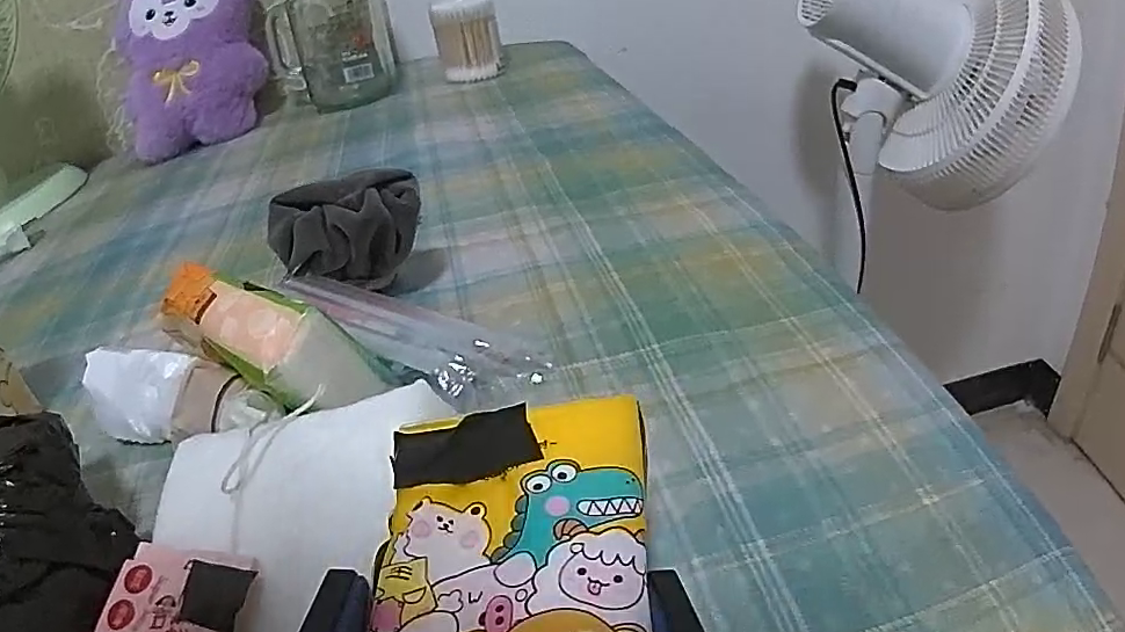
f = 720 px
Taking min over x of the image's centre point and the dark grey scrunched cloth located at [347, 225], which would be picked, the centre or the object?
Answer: the object
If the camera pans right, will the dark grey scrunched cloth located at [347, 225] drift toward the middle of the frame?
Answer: no
